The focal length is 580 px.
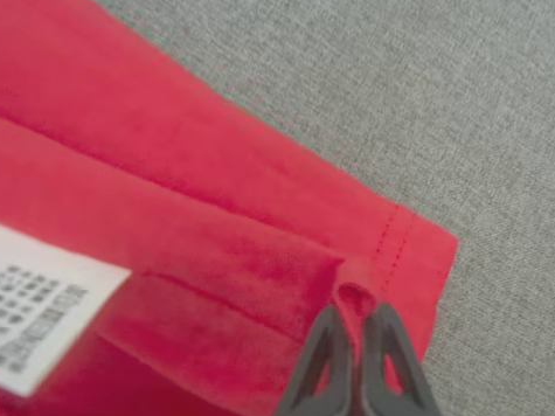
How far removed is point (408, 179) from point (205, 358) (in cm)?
7.6

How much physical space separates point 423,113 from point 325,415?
0.119 m

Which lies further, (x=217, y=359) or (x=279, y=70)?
(x=279, y=70)

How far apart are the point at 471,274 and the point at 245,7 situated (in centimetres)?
9.7

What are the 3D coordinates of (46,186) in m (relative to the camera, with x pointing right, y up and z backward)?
(-0.054, 0.004, -0.149)

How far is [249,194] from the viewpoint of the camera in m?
0.155

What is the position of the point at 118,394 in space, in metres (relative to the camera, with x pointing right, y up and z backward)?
(-0.037, -0.043, -0.135)

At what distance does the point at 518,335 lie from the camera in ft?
0.512

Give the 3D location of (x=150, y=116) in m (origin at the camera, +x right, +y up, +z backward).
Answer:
(-0.031, 0.023, -0.160)

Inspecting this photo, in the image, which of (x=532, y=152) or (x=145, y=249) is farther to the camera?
(x=532, y=152)

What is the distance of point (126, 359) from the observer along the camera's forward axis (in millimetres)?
136

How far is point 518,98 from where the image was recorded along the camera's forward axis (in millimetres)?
182

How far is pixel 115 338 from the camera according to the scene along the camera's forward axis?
136 millimetres

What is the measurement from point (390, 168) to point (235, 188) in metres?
0.045

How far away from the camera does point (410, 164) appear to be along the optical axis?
167 mm

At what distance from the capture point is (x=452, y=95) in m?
0.177

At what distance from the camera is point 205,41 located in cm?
16.8

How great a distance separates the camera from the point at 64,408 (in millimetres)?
133

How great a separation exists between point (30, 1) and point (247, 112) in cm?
5.9

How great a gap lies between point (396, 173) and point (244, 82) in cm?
4.8

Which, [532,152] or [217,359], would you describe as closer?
[217,359]
